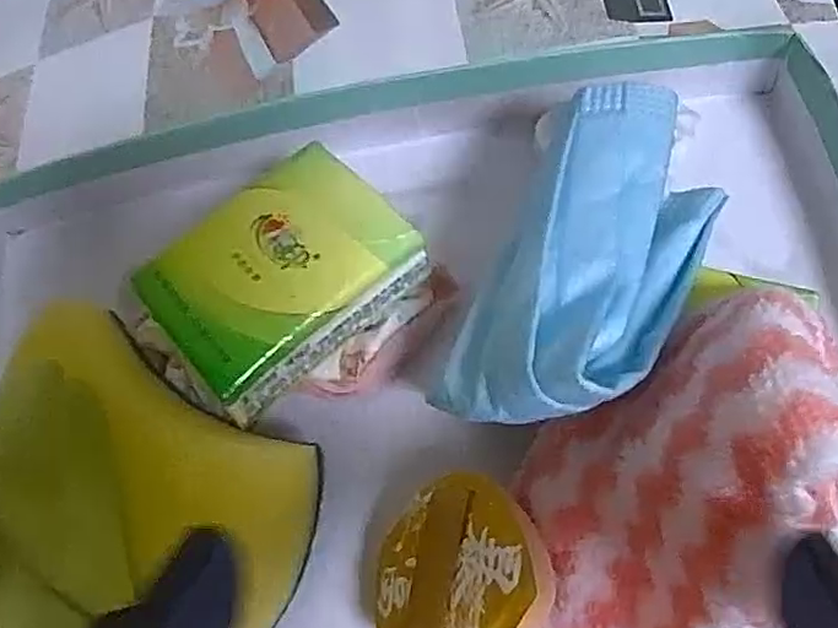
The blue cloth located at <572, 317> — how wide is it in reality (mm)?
About 40 millimetres.
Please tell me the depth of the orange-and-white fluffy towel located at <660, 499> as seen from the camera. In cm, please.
About 14.2 centimetres.
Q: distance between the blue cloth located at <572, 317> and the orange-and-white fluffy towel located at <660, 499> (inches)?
About 1.6 inches.
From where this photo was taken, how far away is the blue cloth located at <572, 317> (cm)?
About 15.5 centimetres.
